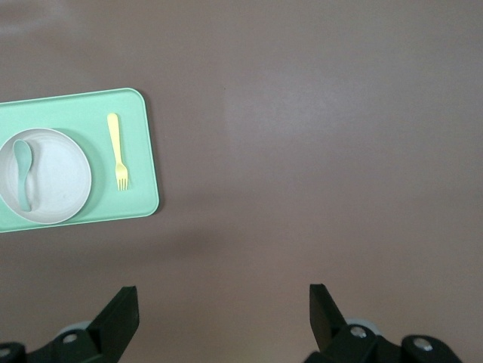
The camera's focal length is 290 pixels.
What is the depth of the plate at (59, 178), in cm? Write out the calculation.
Actual size ≈ 19.8 cm
Edge pixels: (45, 128), (45, 224)
Apparent size = 224 - 128 = 96 px
Depth = focal length × actual size / apparent size = 290 × 19.8 / 96 = 59.8 cm
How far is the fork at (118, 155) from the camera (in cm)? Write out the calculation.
Actual size ≈ 16.0 cm
Edge pixels: (112, 112), (124, 189)
Apparent size = √((124 - 112)² + (189 - 112)²) = 78 px
Depth = focal length × actual size / apparent size = 290 × 16.0 / 78 = 59.5 cm
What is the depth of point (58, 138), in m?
0.598
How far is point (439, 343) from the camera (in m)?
0.094
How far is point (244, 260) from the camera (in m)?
0.633
